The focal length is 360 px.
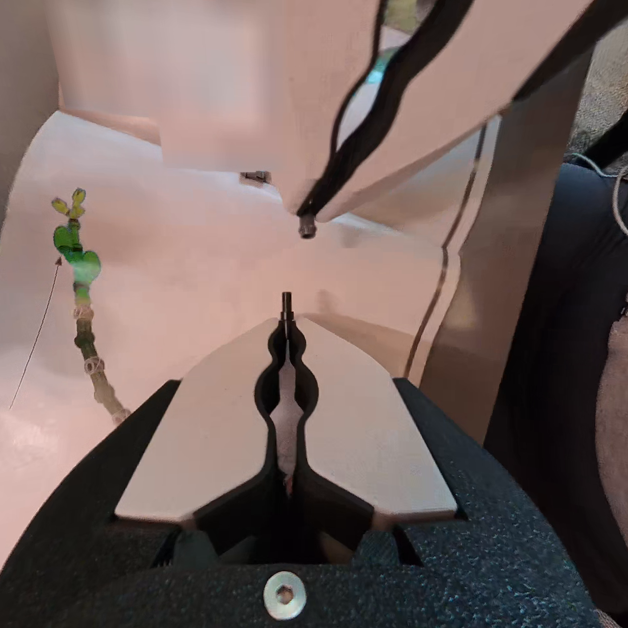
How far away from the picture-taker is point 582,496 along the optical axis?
244mm

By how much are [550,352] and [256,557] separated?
24.8 centimetres

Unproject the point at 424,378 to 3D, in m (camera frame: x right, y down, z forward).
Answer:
(0.046, 0.028, 0.155)

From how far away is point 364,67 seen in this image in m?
0.08

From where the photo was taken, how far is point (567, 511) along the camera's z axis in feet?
0.85

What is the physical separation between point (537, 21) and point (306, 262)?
0.309ft

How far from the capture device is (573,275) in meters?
0.30

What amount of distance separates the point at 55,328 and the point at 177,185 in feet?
0.25

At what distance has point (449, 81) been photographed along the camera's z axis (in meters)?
0.09

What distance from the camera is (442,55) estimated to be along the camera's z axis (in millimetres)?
84

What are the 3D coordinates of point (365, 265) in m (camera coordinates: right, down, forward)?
(0.021, -0.019, 0.157)

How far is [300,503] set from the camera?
0.07m

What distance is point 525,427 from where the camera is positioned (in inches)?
10.95

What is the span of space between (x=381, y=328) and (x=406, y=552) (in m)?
0.10

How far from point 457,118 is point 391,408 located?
0.07m

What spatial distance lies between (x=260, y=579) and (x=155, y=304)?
0.388ft

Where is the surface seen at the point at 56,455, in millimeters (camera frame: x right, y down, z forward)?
(-102, 56, 128)

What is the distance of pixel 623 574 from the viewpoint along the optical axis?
252 mm
